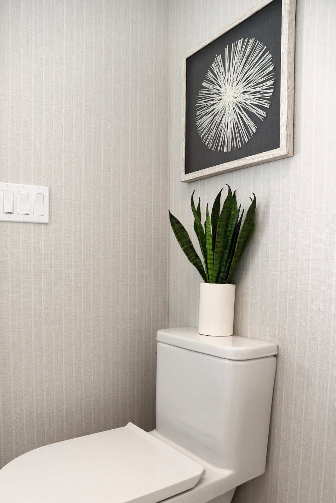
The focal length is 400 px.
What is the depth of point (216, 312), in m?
1.15
